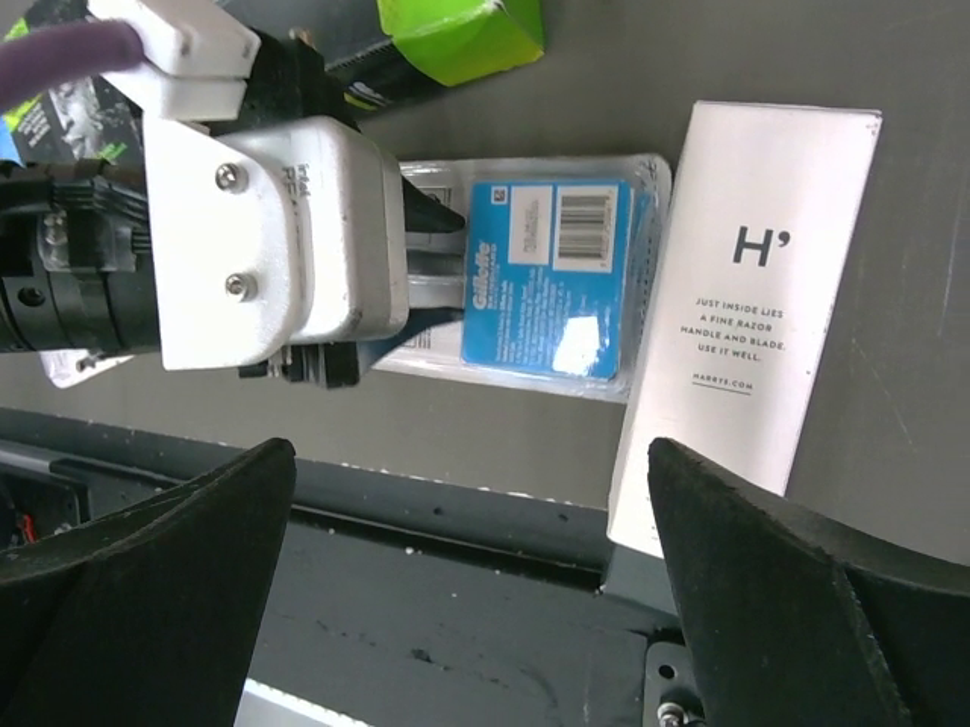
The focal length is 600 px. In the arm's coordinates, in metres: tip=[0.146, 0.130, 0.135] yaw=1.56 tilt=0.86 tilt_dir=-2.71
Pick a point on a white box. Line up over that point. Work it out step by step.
White box: at (769, 185)
Spot straight below the gripper: (598, 385)
Error right in the picture ≈ 0.064 m
Error up in the picture ≈ 0.076 m
Picture right, in the arm's axes = (cos(yaw), sin(yaw)) = (cos(1.56), sin(1.56)) = (0.011, 1.000)
Picture up, in the arm's axes = (-sin(yaw), cos(yaw)) = (-1.000, 0.011)
Move = error right · picture right + error up · picture up = 0.064 · (0.011, 1.000) + 0.076 · (-1.000, 0.011) = (-0.075, 0.065) m
Goal = tip + move = (0.146, 0.130) + (-0.075, 0.065) = (0.071, 0.195) m
Distance to move = √((-0.075)² + 0.065²) = 0.099 m
Already lined up (within 0.02 m)? 0.099 ≥ 0.02, so no
